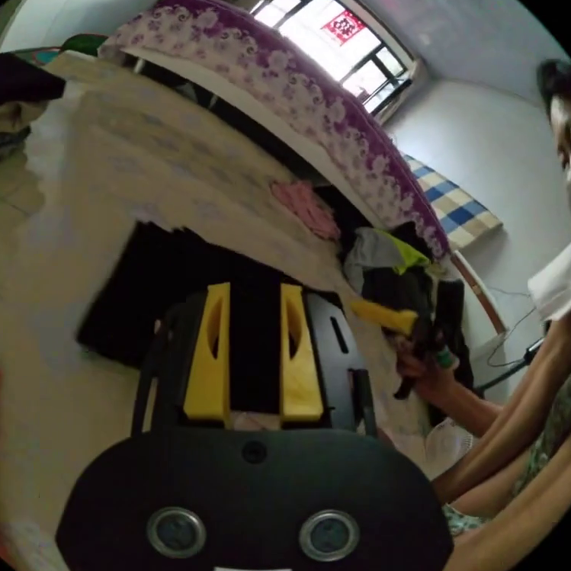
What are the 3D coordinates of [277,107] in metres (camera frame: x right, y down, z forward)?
(-0.015, -0.859, 0.822)

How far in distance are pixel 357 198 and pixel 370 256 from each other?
0.45 meters

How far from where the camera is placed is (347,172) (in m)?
1.11

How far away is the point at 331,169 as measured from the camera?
3.563ft

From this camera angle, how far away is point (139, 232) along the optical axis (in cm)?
32.4

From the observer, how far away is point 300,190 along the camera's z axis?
42.96 inches

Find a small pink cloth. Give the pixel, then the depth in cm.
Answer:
[304, 206], 106.4 cm

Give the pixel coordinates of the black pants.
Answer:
(176, 278)

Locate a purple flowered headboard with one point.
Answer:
[290,79]

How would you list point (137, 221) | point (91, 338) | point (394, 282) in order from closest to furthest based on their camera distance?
1. point (91, 338)
2. point (137, 221)
3. point (394, 282)

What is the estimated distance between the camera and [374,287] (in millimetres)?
1017

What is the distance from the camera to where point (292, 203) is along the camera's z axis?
1.02 m

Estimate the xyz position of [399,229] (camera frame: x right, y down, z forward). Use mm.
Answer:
(818, -391, 1375)

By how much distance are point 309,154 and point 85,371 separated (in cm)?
122.6

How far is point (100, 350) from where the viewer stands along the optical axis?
0.19m

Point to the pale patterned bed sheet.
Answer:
[122, 164]

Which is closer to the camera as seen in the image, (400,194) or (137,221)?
(137,221)

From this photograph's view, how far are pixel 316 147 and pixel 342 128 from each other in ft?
0.59

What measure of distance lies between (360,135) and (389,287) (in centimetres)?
83.1

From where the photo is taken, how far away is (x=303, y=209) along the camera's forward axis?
3.454 ft
